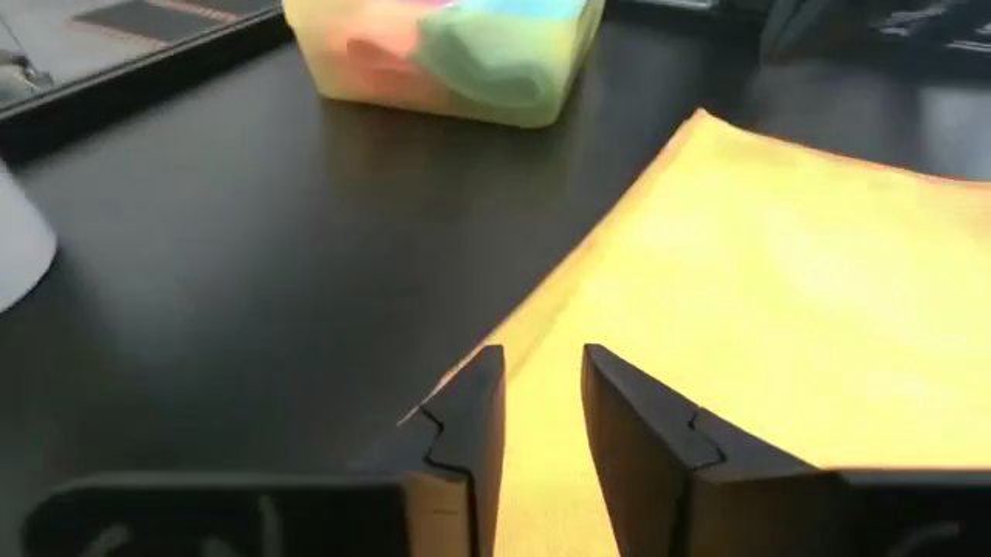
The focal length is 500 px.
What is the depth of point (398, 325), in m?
0.198
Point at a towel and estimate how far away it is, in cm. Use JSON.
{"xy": [500, 56], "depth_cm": 28.8}
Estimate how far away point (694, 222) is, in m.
0.248
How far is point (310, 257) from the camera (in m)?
0.225
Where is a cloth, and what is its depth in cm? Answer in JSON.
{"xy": [776, 276], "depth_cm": 22.1}
